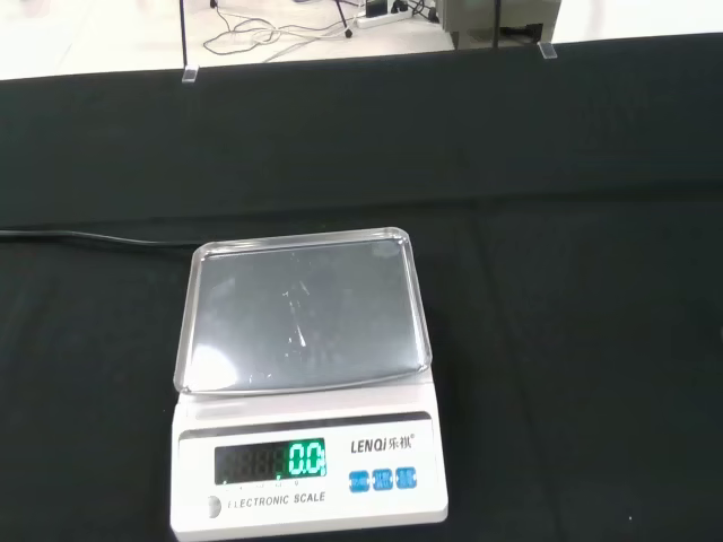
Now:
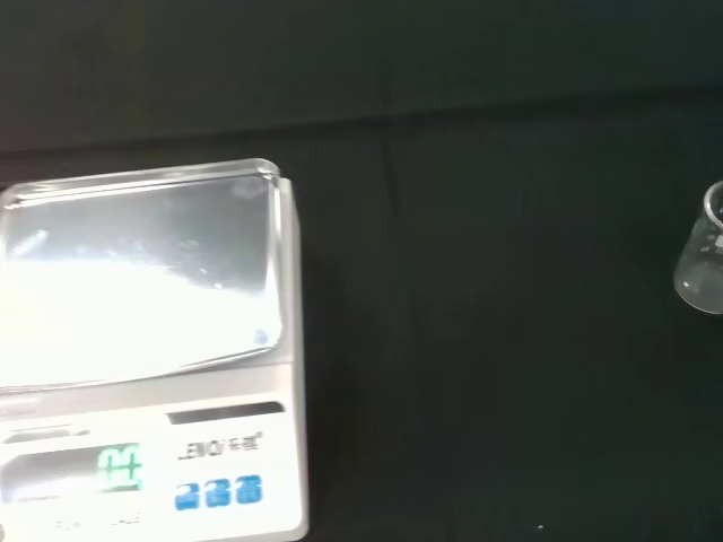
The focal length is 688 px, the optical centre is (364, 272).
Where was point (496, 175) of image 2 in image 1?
[569, 246]
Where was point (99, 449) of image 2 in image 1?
[291, 443]
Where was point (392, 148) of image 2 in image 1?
[480, 222]
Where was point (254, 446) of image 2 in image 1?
[409, 445]
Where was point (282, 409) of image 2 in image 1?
[429, 417]
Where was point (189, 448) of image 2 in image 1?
[359, 444]
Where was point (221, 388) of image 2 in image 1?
[382, 400]
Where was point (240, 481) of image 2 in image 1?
[399, 471]
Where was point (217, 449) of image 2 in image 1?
[381, 446]
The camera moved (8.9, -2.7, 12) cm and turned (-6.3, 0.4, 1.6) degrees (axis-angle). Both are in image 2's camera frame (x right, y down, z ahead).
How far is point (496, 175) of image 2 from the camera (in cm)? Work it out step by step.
In image 1: (569, 246)
Lens distortion: small
Without the rotation = (569, 246) rotated by (6.3, -0.4, -1.6) degrees = (564, 164)
Parallax in x = 564 - 496 = 68 px
Pixels from centre = 564 - 364 = 200 px
Depth = (focal length * move right - pixels from centre * move ahead) / parallax = (688 * 8.9 - 200 * 12) / 68 = (6123.2 - 2400) / 68 = 3723.2 / 68 = 54.8 cm
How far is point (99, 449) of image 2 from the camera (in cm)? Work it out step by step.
In image 1: (291, 443)
Lens distortion: small
Without the rotation = (291, 443) rotated by (6.3, -0.4, -1.6) degrees = (291, 367)
Parallax in x = 291 - 99 = 192 px
Pixels from centre = 291 - 364 = -73 px
Depth = (focal length * move right - pixels from centre * move ahead) / parallax = (688 * 8.9 - (-73) * 12) / 192 = (6123.2 - (-876)) / 192 = 6999.2 / 192 = 36.5 cm
